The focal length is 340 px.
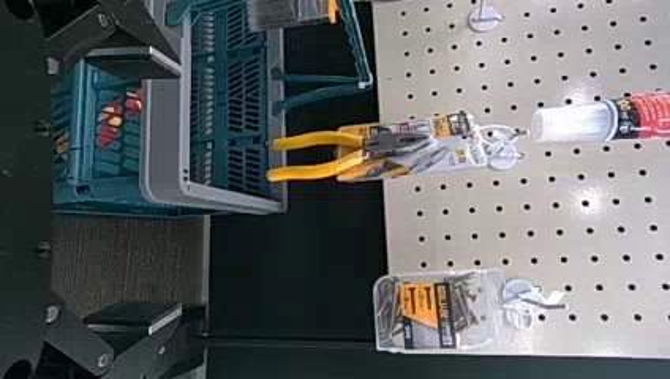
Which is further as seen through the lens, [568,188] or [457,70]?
[457,70]

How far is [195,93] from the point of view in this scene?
17.97 inches

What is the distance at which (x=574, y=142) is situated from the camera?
14.95 inches

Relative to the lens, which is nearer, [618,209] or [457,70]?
[618,209]

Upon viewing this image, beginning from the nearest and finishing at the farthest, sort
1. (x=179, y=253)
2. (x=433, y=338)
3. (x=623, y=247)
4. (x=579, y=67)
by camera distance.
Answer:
1. (x=433, y=338)
2. (x=623, y=247)
3. (x=579, y=67)
4. (x=179, y=253)

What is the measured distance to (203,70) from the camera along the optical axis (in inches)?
18.31

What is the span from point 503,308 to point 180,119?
0.355m

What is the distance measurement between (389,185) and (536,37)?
250 millimetres

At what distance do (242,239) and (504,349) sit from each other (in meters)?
0.356

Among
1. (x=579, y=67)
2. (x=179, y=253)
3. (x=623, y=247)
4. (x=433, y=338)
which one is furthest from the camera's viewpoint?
(x=179, y=253)

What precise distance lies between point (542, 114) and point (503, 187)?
112 mm

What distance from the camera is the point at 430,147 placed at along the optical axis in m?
0.325

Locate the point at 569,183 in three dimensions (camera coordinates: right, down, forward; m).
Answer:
(0.252, -0.004, 0.375)

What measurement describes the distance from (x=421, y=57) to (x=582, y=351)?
1.220 feet

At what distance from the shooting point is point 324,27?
1.674 ft

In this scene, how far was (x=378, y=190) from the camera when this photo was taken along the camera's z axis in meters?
0.452

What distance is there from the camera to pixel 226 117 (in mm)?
443

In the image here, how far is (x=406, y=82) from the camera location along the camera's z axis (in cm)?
43.0

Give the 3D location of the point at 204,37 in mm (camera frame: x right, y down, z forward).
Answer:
(-190, -211, 477)

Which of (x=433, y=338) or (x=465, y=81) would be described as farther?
(x=465, y=81)

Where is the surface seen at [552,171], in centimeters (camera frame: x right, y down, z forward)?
(23.6, -1.8, 38.0)

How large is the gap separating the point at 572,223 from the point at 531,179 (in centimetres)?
6.2

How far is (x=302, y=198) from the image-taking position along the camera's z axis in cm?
48.0
